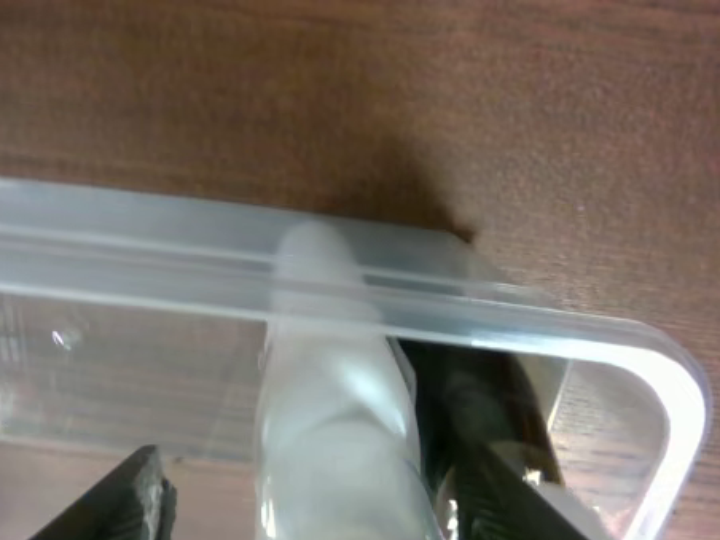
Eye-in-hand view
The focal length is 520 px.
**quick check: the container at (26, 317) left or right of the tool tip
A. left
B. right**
A. left

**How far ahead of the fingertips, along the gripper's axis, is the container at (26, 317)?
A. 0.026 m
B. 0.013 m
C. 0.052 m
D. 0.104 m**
D. 0.104 m

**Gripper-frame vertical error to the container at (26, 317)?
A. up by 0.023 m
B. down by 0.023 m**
B. down by 0.023 m

